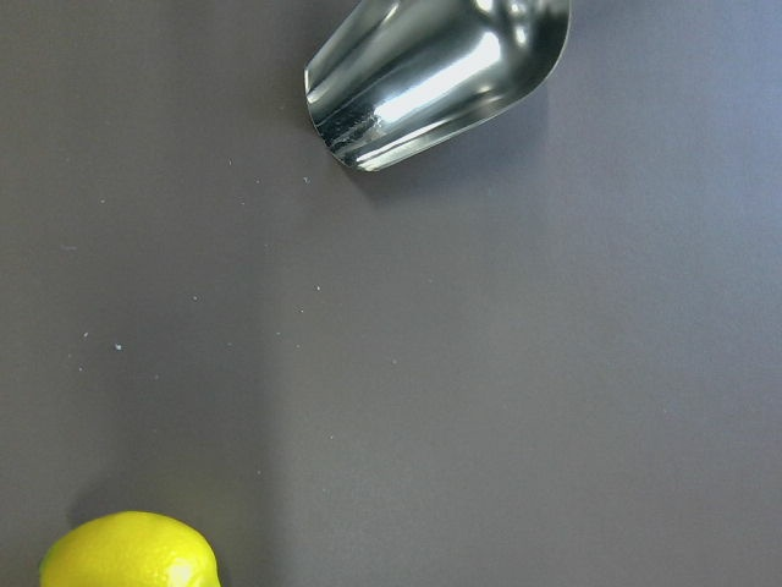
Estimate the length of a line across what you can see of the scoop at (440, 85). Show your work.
True size ≈ 12.3 cm
Edge pixels: (306, 85), (537, 85)
Size in pixels = 537 - 306 = 231 px
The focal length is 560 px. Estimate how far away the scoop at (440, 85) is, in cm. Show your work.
Distance from the camera = focal length × true size / size in pixels = 560 × 12.3 / 231 = 29.8 cm
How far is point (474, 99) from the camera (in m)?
0.302
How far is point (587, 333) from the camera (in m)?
0.332
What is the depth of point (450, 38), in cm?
29.9
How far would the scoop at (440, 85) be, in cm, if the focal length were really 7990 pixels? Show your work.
Distance from the camera = focal length × true size / size in pixels = 7990 × 12.3 / 231 = 425.4 cm
